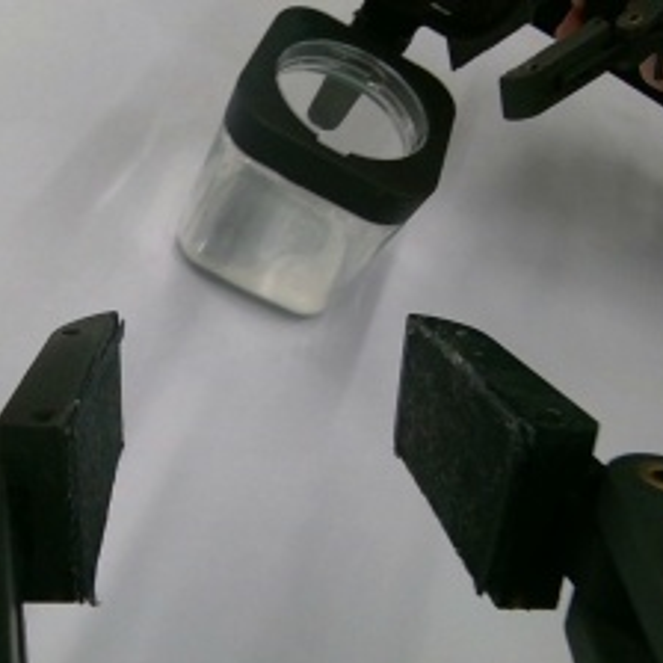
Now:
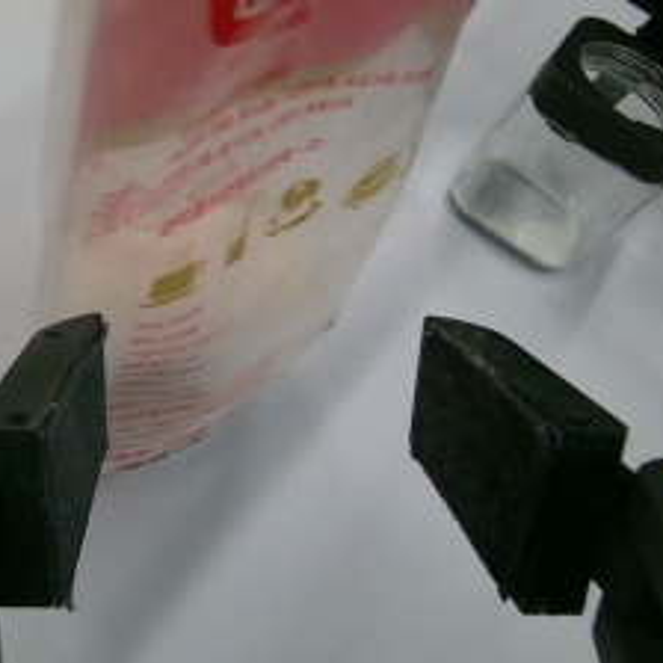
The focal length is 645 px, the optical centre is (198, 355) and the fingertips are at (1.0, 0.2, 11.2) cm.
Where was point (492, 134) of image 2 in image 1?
[209, 168]
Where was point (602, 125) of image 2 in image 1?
[315, 166]
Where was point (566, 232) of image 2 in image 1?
[324, 264]
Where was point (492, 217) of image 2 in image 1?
[232, 263]
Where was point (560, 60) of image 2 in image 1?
[252, 88]
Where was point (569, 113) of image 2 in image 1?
[276, 155]
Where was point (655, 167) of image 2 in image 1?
[382, 208]
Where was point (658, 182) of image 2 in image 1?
[392, 223]
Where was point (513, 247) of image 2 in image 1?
[260, 297]
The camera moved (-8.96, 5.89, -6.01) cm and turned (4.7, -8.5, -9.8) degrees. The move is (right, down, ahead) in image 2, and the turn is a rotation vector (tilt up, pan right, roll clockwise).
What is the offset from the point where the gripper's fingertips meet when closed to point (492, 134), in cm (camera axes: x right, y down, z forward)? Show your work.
Same point in image 1: (209, 168)
Lens distortion: small
Without the rotation = (209, 168) rotated by (-4.7, 8.5, 9.8) degrees = (331, 234)
Disparity in x = 331 − 492 = -161 px
Pixels from centre = 331 − 198 = 133 px
Depth = (focal length × move right − pixels from centre × move ahead) ÷ disparity = (645 × (-8.96) − 133 × (-6.01)) ÷ (-161) = (-5779.2 − (-799.33)) ÷ (-161) = -4979.87 ÷ (-161) = 30.9 cm
Right of the camera ≈ 14.2 cm
Down from the camera ≈ -10.7 cm
Offset = (right, down, depth) − fingertips = (14.2, -10.7, 30.9) − (1.0, 0.2, 11.2) = (13.2, -10.9, 19.7) cm
If I closed now, would that point be between the fingertips? no
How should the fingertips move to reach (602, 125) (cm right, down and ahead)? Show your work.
Same point in image 1: (315, 166)
Lens distortion: small
Without the rotation = (315, 166) rotated by (-4.7, 8.5, 9.8) degrees = (441, 247)
Disparity in x = 441 − 602 = -161 px
Pixels from centre = 441 − 198 = 243 px
Depth = (focal length × move right − pixels from centre × move ahead) ÷ disparity = (645 × (-8.96) − 243 × (-6.01)) ÷ (-161) = (-5779.2 − (-1460.43)) ÷ (-161) = -4318.77 ÷ (-161) = 26.8 cm
Right of the camera ≈ 17.0 cm
Down from the camera ≈ -9.7 cm
Offset = (right, down, depth) − fingertips = (17.0, -9.7, 26.8) − (1.0, 0.2, 11.2) = (16.0, -9.9, 15.6) cm
If I closed now, would that point be between the fingertips? no
